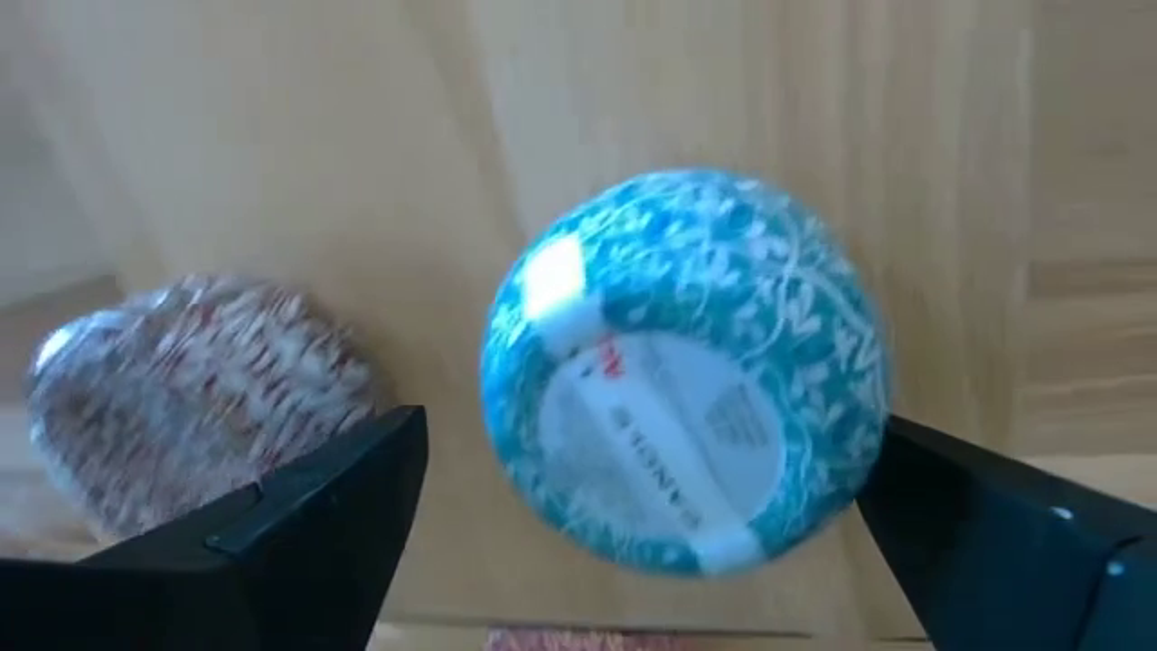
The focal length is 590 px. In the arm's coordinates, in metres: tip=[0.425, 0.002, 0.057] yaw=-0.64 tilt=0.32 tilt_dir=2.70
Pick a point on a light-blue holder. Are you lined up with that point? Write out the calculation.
Light-blue holder: pixel (687, 369)
Going straight down, the gripper lands at: (646, 422)
Offset right in the picture ~ 0.011 m
Offset up in the picture ~ 0.027 m
Picture right, in the arm's axes = (cos(yaw), sin(yaw)) = (cos(-0.64), sin(-0.64)) = (0.802, -0.597)
Picture up, in the arm's axes = (-sin(yaw), cos(yaw)) = (0.597, 0.802)
Move = offset right * picture right + offset up * picture up = 0.011 * (0.802, -0.597) + 0.027 * (0.597, 0.802) = (0.025, 0.015) m
Target = tip + move = (0.425, 0.002) + (0.025, 0.015) = (0.450, 0.017) m
Distance to move = sqrt(0.025**2 + 0.015**2) = 0.029 m
Lined up (within 0.02 m)? 0.029 >= 0.02, so no
